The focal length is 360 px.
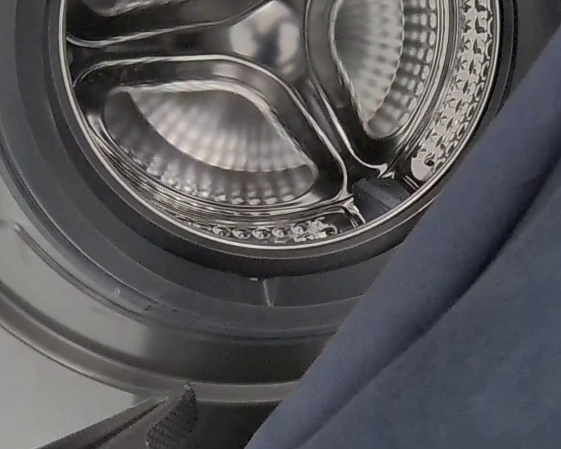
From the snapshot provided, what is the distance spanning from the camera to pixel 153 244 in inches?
9.43

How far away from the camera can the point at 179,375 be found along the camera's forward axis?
255 millimetres

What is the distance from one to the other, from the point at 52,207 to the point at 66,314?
0.07 metres

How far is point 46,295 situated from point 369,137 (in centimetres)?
43.8

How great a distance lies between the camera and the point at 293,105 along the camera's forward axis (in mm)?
466

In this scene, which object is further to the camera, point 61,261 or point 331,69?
point 331,69

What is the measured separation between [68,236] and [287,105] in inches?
13.48

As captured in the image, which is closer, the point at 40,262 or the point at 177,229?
the point at 40,262

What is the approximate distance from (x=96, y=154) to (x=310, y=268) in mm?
177

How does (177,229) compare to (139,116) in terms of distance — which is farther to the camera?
(139,116)

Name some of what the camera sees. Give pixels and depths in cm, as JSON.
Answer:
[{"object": "drum", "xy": [249, 40], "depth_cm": 41.5}]

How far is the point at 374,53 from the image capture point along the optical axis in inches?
17.75

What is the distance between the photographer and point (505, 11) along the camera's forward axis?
7.75 inches

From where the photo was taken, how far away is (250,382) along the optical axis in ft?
0.89

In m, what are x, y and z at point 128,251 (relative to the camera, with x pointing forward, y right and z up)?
(0.211, -0.090, -0.016)

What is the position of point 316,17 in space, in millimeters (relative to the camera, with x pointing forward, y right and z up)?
(408, 37, 255)

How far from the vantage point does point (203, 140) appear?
1.573ft

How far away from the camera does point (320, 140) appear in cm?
50.3
